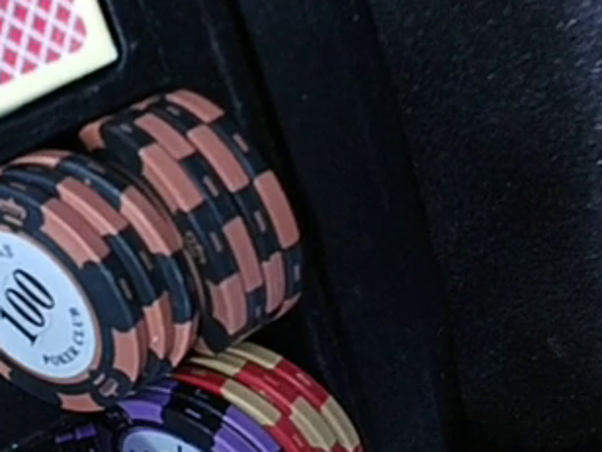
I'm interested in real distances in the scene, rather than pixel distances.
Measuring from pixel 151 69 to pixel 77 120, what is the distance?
13mm

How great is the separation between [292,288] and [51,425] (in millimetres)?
54

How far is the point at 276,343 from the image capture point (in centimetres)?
10.9

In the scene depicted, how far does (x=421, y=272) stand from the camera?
113 millimetres

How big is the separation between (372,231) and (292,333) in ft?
0.067

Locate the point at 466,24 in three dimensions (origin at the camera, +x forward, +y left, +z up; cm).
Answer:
(9.2, -2.4, 2.9)

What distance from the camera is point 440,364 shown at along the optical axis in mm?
122

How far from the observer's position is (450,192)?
4.26 inches

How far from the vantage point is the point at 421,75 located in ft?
0.327

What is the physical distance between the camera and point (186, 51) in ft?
0.299

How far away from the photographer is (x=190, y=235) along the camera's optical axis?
0.279 ft

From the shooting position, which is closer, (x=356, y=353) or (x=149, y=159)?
(x=149, y=159)

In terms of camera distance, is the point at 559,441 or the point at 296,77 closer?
the point at 296,77

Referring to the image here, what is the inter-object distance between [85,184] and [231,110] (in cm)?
2.3

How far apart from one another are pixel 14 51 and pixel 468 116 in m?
0.067

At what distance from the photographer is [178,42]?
92 mm

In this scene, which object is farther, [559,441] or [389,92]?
[559,441]

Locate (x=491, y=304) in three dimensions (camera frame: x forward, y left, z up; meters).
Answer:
(0.116, -0.034, -0.014)

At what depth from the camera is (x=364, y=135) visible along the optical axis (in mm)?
100

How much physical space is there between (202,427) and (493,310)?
5.5 centimetres

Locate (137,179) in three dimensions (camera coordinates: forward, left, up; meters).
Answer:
(0.087, 0.022, 0.006)
